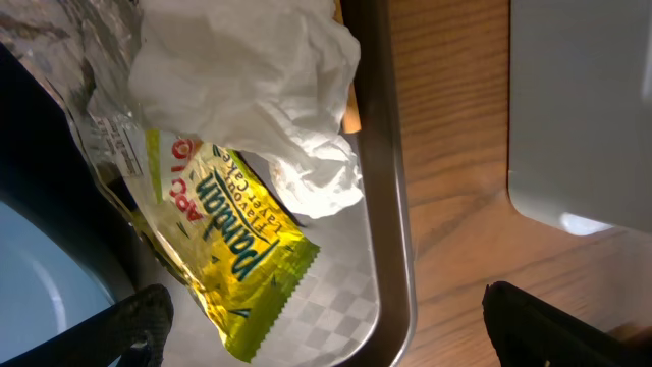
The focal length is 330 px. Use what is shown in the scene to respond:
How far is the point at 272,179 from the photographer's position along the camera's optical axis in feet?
0.428

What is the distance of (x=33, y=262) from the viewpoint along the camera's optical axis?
0.399 ft

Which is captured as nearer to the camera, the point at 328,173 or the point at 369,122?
the point at 328,173

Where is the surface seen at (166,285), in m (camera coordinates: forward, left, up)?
(0.147, 0.072, -0.045)

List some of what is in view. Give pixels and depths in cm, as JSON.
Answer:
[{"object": "yellow-green wrapper", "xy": [239, 240], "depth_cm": 12.1}]

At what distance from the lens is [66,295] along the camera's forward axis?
12.7cm

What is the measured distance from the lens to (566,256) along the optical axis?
8.72 inches

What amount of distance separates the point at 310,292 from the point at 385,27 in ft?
0.425

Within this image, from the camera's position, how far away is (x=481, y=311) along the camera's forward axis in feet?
0.701

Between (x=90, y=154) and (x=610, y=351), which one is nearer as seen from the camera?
(x=610, y=351)

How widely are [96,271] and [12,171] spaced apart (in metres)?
0.043

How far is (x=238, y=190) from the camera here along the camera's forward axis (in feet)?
0.410

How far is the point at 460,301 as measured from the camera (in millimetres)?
205

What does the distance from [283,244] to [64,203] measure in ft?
0.276

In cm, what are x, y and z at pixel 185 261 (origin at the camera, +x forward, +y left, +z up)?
(9.8, 4.2, -2.3)

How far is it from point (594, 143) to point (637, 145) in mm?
15

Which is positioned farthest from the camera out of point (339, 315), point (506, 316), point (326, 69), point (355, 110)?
point (339, 315)

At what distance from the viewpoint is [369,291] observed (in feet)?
0.593
